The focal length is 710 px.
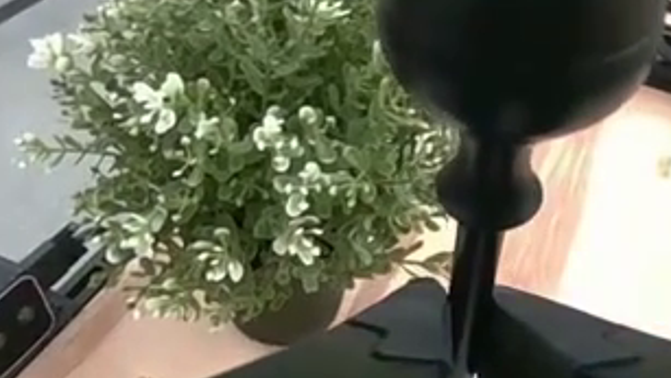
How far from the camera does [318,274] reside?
25.3 cm

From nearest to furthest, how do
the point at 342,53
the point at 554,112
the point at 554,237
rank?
the point at 554,112
the point at 342,53
the point at 554,237

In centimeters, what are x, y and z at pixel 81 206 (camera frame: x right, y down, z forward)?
(-9.7, 0.7, 28.2)

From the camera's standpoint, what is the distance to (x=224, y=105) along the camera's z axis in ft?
0.842

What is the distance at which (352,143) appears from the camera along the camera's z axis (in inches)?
9.71

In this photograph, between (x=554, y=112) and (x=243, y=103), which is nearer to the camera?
(x=554, y=112)

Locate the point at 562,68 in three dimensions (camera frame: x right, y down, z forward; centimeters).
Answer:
(2.4, -1.2, 7.2)

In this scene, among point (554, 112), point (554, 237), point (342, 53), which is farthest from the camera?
point (554, 237)

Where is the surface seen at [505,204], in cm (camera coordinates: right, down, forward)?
(2.1, 0.2, 8.6)

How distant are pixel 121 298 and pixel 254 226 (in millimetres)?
179

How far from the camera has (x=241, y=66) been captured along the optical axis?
254 millimetres

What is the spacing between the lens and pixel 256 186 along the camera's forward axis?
0.252m

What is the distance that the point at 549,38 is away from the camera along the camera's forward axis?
0.229 ft

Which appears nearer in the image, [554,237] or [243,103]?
[243,103]

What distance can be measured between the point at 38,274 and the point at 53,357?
4.5cm

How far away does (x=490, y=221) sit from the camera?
8.8cm

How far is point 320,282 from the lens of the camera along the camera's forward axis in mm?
256

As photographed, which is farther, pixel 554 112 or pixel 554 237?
pixel 554 237

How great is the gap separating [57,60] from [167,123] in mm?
73

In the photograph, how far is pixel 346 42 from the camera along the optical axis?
0.843ft

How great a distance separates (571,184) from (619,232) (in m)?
0.050

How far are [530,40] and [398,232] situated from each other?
190 mm
